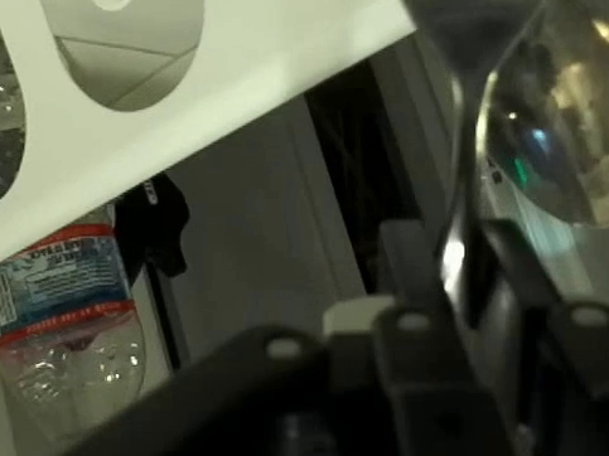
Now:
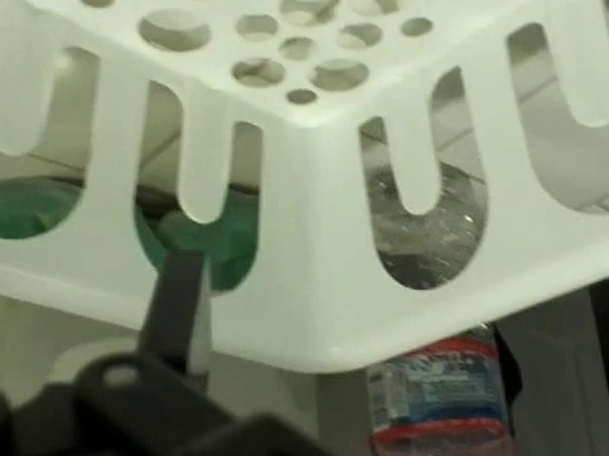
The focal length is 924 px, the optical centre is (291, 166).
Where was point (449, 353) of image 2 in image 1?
[52, 245]
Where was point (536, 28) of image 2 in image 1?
out of view
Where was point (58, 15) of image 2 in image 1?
out of view
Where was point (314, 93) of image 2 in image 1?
out of view
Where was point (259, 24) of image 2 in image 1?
out of view
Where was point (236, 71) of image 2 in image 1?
out of view
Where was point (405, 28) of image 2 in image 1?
out of view
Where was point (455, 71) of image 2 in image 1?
out of view
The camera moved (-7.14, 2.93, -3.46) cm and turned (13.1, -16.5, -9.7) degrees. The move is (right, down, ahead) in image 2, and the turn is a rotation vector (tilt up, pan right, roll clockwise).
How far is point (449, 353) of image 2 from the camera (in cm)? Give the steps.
Match in image 1: (52, 245)
Lens distortion: small
With the camera's turn undone = (52, 245) rotated by (-13.1, 16.5, 9.7) degrees = (291, 440)
Shift in x = 291 - 449 = -158 px
Pixels from centre = 291 - 291 = 0 px
Depth = (focal length * move right - pixels from centre * move ahead) / shift = (924 * (-7.14) - 0 * (-3.46)) / (-158) = (-6597.36 - 0) / (-158) = -6597.36 / (-158) = 41.8 cm
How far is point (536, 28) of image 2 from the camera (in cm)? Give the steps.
Match in image 1: out of view, so can't triangulate
Depth: about 34.8 cm
